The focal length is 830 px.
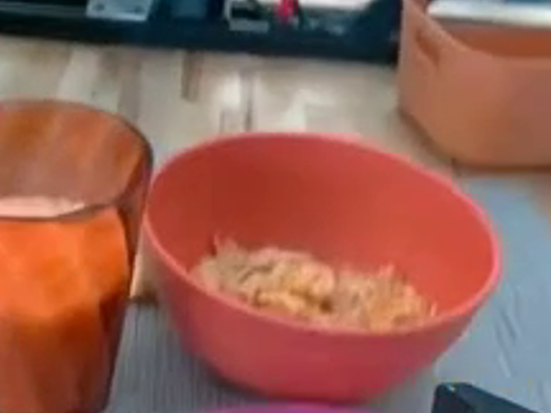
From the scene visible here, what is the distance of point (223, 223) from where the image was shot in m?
0.418

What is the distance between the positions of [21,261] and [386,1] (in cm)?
48.6

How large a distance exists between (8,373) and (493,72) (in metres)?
0.350

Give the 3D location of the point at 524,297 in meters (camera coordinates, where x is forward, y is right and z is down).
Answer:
(0.455, 0.126, 0.048)

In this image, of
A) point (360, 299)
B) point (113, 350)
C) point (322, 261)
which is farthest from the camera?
point (322, 261)

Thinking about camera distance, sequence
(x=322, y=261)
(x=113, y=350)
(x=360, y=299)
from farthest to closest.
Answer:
1. (x=322, y=261)
2. (x=360, y=299)
3. (x=113, y=350)

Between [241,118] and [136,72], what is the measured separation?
0.319 ft

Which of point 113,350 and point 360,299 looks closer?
point 113,350

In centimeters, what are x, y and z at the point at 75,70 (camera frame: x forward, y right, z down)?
(61.5, -15.1, -10.3)

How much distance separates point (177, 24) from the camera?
2.206ft

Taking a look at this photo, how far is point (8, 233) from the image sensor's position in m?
0.255

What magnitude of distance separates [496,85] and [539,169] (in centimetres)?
8.3

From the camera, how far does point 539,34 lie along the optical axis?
2.177ft

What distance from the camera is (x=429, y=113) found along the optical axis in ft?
1.891

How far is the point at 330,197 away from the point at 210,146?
6.6cm

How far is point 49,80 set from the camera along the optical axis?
0.593 metres

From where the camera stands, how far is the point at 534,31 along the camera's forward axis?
66.2 cm

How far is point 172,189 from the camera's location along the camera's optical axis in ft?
1.297

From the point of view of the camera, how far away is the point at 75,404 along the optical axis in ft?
1.031

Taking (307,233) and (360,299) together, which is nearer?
(360,299)

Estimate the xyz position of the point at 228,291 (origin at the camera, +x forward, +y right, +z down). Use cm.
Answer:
(36.5, -2.2, 3.8)

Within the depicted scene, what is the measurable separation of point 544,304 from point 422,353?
6.04 inches
